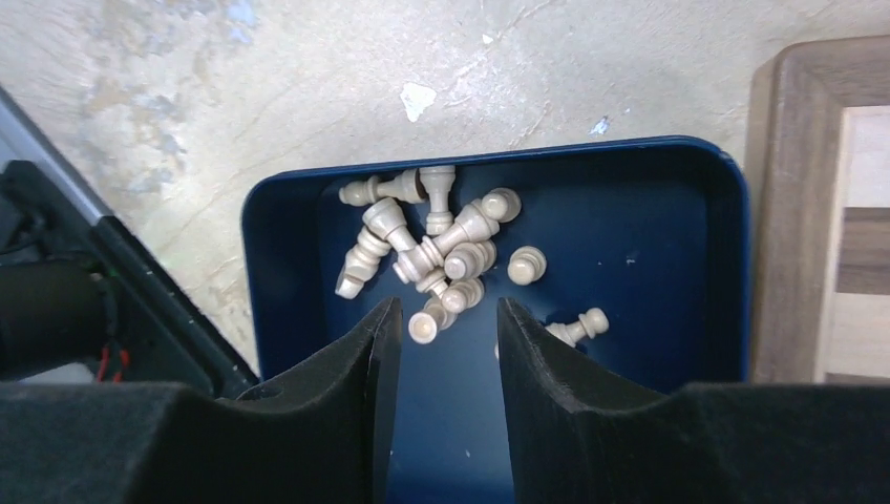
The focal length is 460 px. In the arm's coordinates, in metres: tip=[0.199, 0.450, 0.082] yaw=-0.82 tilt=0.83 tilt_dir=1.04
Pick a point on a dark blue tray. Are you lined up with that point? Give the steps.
Dark blue tray: at (632, 217)
Where the gripper would land if it went straight down: (493, 277)
Offset right in the image ≈ 0.061 m
Offset up in the image ≈ 0.028 m
Image right, in the arm's axes = (cos(yaw), sin(yaw)) = (cos(-0.82), sin(-0.82)) = (0.682, -0.731)
Image up, in the arm's axes = (-sin(yaw), cos(yaw)) = (0.731, 0.682)
Move = offset right · image right + offset up · image up = 0.061 · (0.682, -0.731) + 0.028 · (0.731, 0.682) = (0.062, -0.025) m
Target = tip + move = (0.199, 0.450) + (0.062, -0.025) = (0.261, 0.425) m
Distance to move = √(0.062² + (-0.025)²) = 0.067 m
Lined up (within 0.02 m)? 0.067 ≥ 0.02, so no
